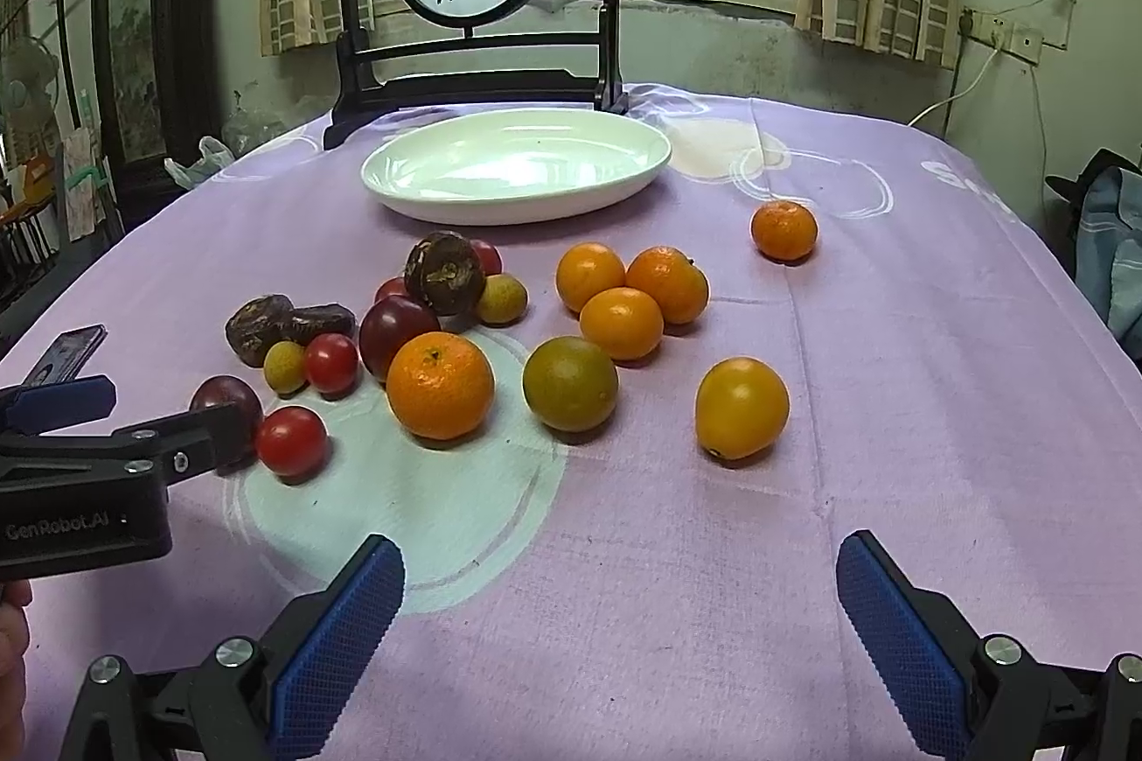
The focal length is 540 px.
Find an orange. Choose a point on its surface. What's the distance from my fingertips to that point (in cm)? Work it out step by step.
Where the fingertips would meet: at (627, 534), depth ≈ 12.9 cm
Orange: at (437, 376), depth ≈ 20.0 cm
Forward = object depth − fingertip depth = 20.0 − 12.9 = 7.1 cm
Right of the fingertips ≈ -7.3 cm
Down from the fingertips ≈ -4.0 cm
Distance = √(forward² + right² + down²) = √(7.1² + (-7.3)² + (-4.0)²) = 10.9 cm
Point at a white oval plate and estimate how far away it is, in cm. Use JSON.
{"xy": [539, 163], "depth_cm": 45.0}
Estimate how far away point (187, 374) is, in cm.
24.1
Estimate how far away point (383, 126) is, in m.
0.582
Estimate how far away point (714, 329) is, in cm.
28.1
